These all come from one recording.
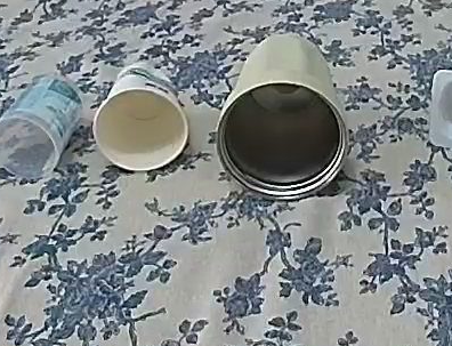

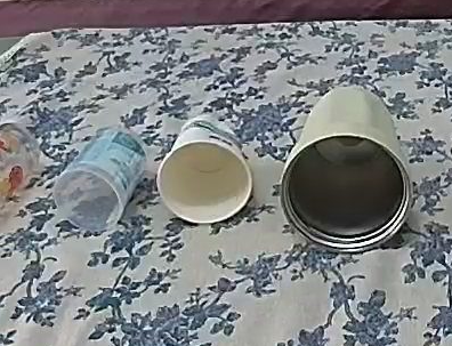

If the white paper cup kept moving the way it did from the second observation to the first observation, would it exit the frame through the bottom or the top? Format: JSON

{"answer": "the top"}

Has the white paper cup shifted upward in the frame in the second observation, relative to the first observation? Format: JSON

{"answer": "no"}

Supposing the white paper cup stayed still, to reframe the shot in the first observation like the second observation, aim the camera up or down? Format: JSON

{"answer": "up"}

